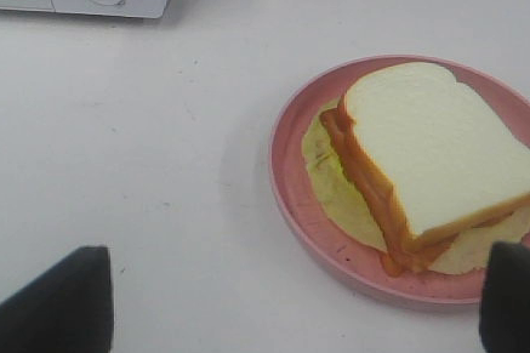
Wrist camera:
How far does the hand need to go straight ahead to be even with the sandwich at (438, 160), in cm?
Approximately 24.4 cm.
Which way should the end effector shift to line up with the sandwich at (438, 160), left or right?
Right.
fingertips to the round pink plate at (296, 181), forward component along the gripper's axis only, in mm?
Approximately 275 mm.
